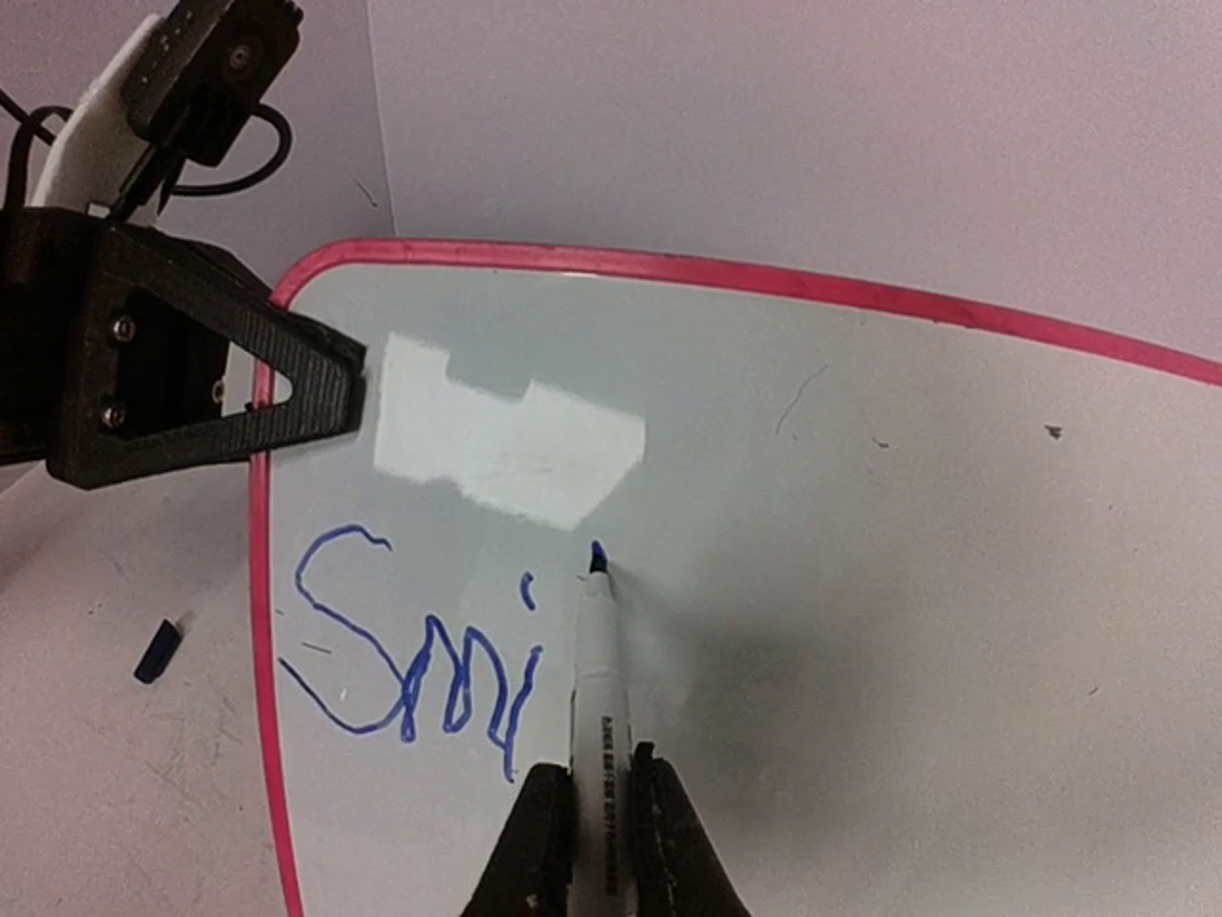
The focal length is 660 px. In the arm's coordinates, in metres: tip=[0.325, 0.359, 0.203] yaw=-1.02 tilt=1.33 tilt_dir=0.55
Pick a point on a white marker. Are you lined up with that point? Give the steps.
White marker: at (604, 893)
Going straight down, the gripper lands at: (611, 789)
Offset right in the picture ≈ -0.001 m
Offset up in the picture ≈ -0.021 m
Picture right, in the arm's axes = (cos(yaw), sin(yaw)) = (cos(-1.02), sin(-1.02)) = (0.523, -0.852)
Picture up, in the arm's axes = (-sin(yaw), cos(yaw)) = (0.852, 0.523)
Move = offset right * picture right + offset up * picture up = -0.001 * (0.523, -0.852) + (-0.021) * (0.852, 0.523) = (-0.018, -0.010) m
Target = tip + move = (0.325, 0.359) + (-0.018, -0.010) = (0.307, 0.349) m
Length of the move = sqrt((-0.018)^2 + (-0.010)^2) = 0.021 m
Lined up (within 0.02 m)? 0.021 >= 0.02, so no
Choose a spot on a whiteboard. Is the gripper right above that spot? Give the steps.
Whiteboard: at (913, 549)
Going straight down, the gripper lands at: (611, 789)
Offset right in the picture ≈ 0.067 m
Offset up in the picture ≈ 0.048 m
Picture right, in the arm's axes = (cos(yaw), sin(yaw)) = (cos(-1.02), sin(-1.02)) = (0.523, -0.852)
Picture up, in the arm's axes = (-sin(yaw), cos(yaw)) = (0.852, 0.523)
Move = offset right * picture right + offset up * picture up = 0.067 * (0.523, -0.852) + 0.048 * (0.852, 0.523) = (0.076, -0.032) m
Target = tip + move = (0.325, 0.359) + (0.076, -0.032) = (0.401, 0.327) m
Length of the move = sqrt(0.076^2 + (-0.032)^2) = 0.082 m
Lined up (within 0.02 m)? 0.082 >= 0.02, so no
